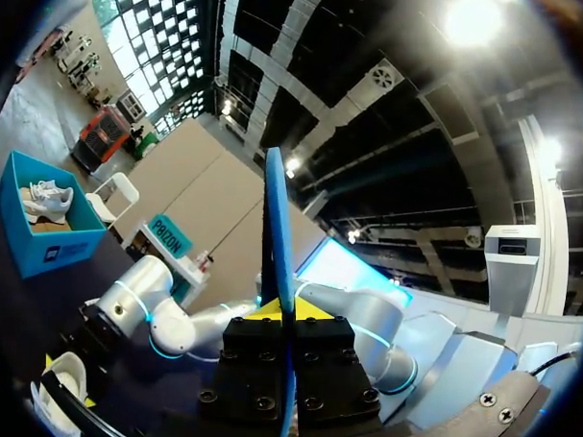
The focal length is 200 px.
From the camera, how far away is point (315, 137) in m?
6.324

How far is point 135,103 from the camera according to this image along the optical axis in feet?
7.068

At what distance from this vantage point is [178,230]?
151.3 cm

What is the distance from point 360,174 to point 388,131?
184.4 cm

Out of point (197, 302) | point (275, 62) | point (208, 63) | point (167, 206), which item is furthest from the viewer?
point (208, 63)

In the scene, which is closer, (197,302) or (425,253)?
(197,302)

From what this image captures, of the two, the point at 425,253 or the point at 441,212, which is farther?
the point at 425,253

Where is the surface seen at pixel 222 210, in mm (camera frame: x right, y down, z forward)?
(-759, -85, 2143)

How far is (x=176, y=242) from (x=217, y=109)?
8487 mm

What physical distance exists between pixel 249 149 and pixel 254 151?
0.278 metres

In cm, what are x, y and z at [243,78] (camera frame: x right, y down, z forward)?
(-173.6, -511.0, 597.0)

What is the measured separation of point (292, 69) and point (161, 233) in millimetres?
5725

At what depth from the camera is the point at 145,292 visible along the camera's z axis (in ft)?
0.989

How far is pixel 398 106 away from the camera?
4002 millimetres

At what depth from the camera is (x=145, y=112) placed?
8.060 ft

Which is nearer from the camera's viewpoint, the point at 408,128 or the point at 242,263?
the point at 242,263

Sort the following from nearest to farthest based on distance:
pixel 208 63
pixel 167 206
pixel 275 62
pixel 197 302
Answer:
pixel 197 302 → pixel 167 206 → pixel 275 62 → pixel 208 63

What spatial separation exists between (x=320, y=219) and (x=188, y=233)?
23.545ft

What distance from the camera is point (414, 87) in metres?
3.392

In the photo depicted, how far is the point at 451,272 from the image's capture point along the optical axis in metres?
5.727

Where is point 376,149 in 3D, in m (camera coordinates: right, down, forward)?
(2.449, -1.984, 5.227)

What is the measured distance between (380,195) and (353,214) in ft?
5.473

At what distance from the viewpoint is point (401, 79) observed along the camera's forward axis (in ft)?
11.082
